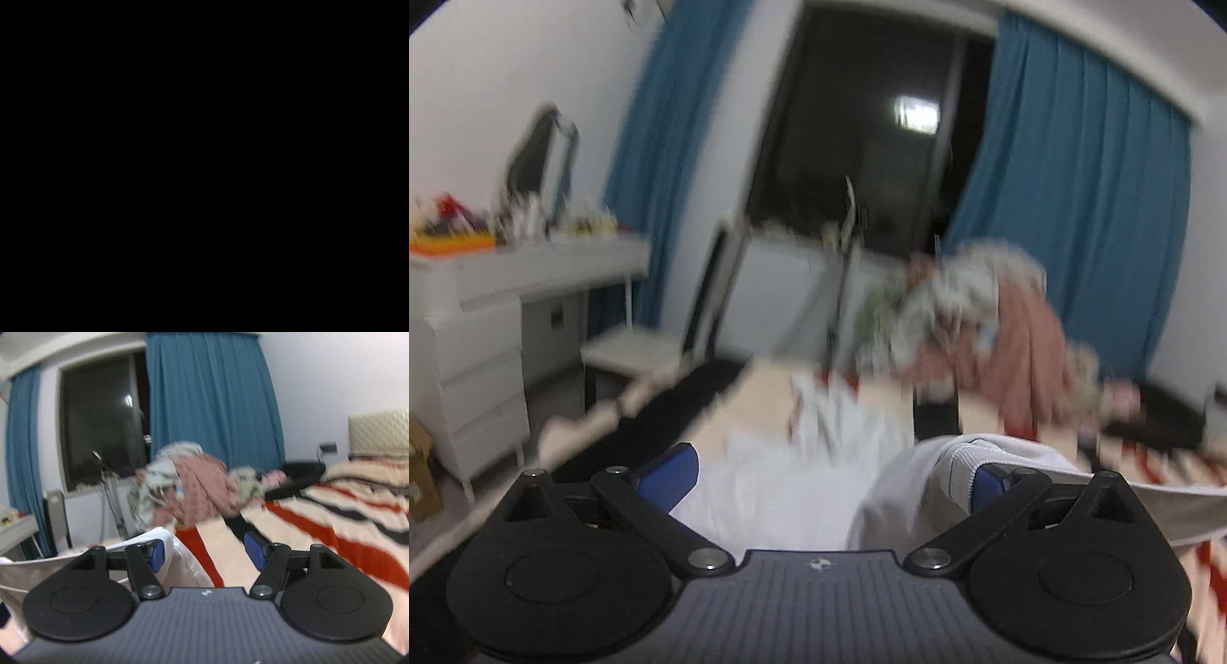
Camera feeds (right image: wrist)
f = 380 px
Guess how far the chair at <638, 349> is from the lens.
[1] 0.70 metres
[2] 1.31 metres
[2]
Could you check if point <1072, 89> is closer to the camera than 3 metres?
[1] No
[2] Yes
[2]
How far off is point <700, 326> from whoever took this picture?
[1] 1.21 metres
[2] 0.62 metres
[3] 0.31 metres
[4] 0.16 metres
[1]
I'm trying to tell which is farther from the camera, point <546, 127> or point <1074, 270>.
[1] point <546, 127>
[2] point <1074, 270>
[2]
